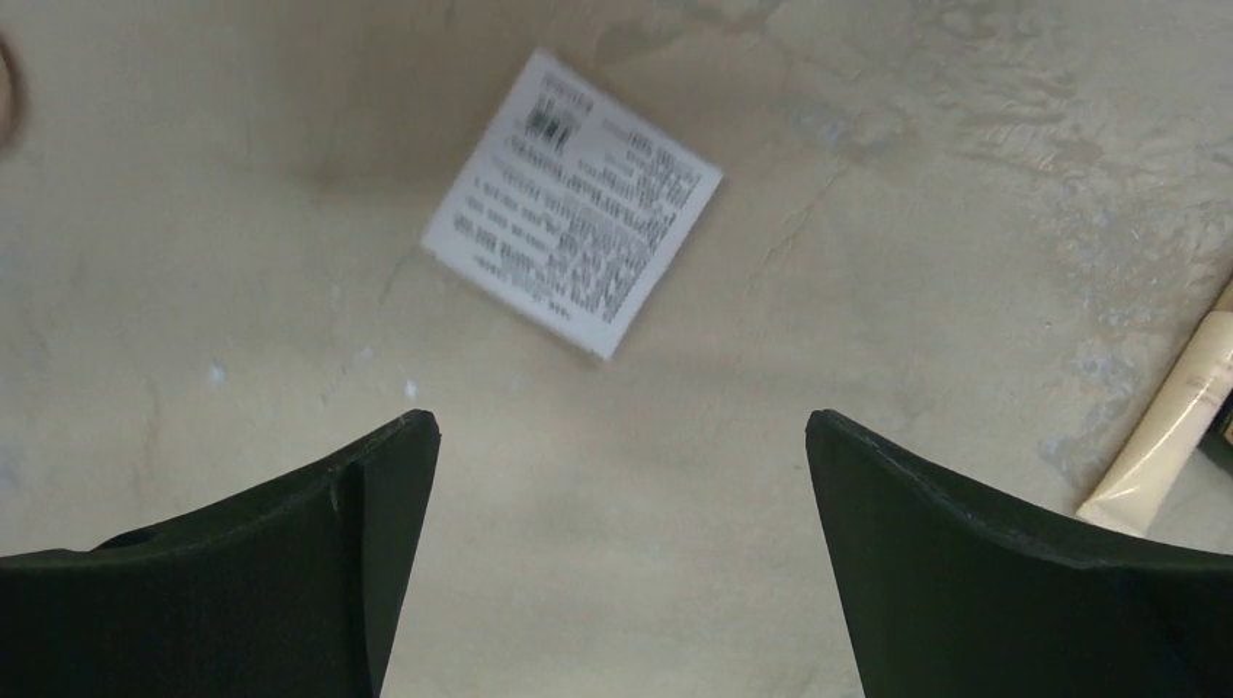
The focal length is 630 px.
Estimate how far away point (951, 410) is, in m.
0.253
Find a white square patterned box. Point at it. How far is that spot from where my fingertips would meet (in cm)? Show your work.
Where the fingertips would meet: pixel (621, 424), depth ≈ 15.0 cm
White square patterned box: pixel (573, 204), depth ≈ 23.0 cm
Ahead = object depth − fingertip depth = 23.0 − 15.0 = 8.0 cm
Right of the fingertips ≈ -1.8 cm
Down from the fingertips ≈ -7.2 cm
Distance = √(ahead² + right² + down²) = √(8.0² + (-1.8)² + (-7.2)²) = 10.9 cm
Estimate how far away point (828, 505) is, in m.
0.136
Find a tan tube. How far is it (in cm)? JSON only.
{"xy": [1171, 436], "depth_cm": 24.6}
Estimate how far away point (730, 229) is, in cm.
23.8
